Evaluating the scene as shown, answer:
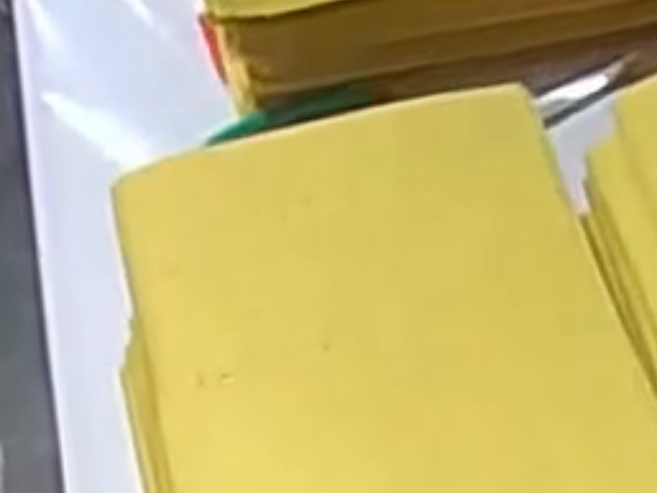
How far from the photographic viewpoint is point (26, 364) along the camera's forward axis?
1.679m

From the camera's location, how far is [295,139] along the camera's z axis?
486 millimetres

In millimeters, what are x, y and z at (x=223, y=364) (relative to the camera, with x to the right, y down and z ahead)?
(-25, 28, 437)

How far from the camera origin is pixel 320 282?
45.1 centimetres

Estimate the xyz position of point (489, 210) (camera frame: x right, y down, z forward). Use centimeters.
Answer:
(4.0, -0.9, 45.1)

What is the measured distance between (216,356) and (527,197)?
3.40 inches

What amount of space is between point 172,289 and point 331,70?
15.1 cm

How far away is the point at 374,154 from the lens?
475mm

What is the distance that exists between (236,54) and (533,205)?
163 millimetres

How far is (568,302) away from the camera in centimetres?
42.3

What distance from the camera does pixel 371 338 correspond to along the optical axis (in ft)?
1.417

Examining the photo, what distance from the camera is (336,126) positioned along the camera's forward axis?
1.599ft

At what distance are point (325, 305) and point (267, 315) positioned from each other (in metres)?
0.014

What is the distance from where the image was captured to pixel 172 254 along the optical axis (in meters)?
0.474

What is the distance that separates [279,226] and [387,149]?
0.114ft

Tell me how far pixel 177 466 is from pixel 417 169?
10.3cm

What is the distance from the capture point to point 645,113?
1.529 feet

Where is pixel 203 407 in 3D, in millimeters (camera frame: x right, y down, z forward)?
(-29, 38, 429)
